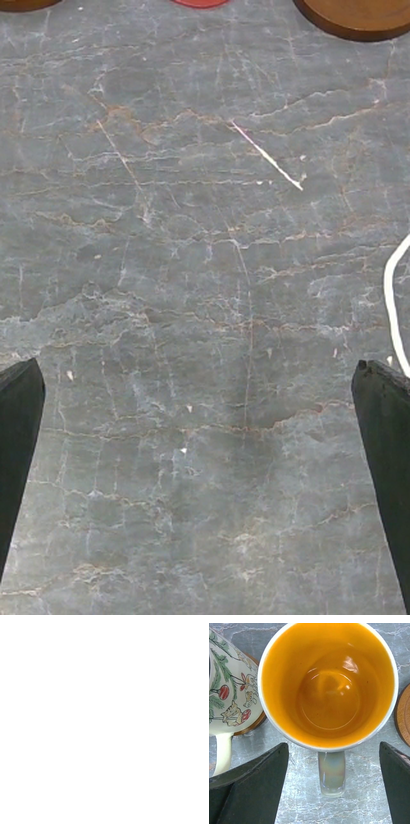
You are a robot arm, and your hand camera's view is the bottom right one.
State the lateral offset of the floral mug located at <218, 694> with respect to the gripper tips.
3.2 inches to the left

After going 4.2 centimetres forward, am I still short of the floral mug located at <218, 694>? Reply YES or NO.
NO

